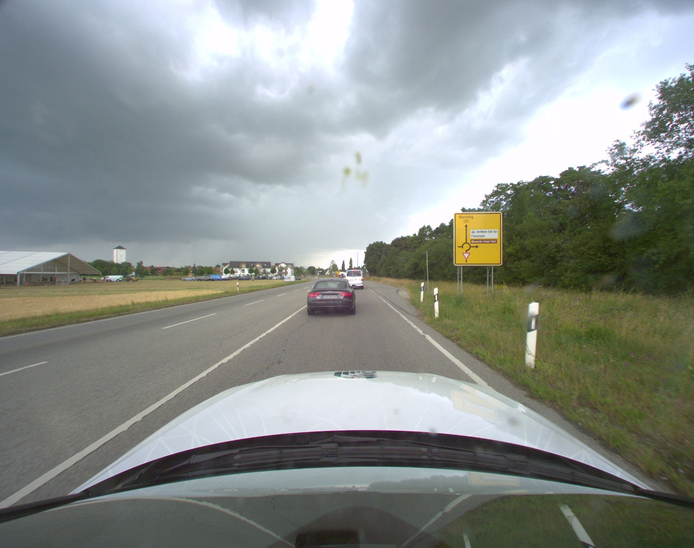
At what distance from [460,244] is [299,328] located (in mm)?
10675

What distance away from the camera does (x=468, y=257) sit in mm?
14363

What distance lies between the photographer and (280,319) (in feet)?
29.9

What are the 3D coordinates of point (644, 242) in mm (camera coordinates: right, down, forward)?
(14019, -1423, 12437)

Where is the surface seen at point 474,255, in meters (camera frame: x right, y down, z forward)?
(6.75, -0.93, 14.35)

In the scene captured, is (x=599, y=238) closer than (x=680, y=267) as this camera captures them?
No

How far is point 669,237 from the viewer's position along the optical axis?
10234 millimetres

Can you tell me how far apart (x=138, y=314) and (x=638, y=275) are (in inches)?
897

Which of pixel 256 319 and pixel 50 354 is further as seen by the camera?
pixel 256 319

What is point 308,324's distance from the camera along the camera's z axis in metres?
7.92

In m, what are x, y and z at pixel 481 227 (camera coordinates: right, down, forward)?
(7.14, -2.43, 14.31)

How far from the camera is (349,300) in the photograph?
357 inches

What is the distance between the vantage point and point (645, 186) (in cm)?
1045

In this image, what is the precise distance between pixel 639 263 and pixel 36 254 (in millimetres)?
102870

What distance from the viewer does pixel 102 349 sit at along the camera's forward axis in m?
5.71

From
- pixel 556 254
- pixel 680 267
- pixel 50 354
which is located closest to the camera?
pixel 50 354

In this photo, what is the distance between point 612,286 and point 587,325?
36.7 feet

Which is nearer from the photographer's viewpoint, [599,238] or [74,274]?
[599,238]

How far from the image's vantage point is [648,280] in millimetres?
11220

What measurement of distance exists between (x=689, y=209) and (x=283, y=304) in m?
16.5

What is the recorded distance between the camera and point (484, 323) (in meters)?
7.83

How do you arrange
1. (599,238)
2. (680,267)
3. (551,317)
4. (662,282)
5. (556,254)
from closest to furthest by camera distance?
(551,317) → (680,267) → (662,282) → (599,238) → (556,254)

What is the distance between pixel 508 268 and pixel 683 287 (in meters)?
11.4
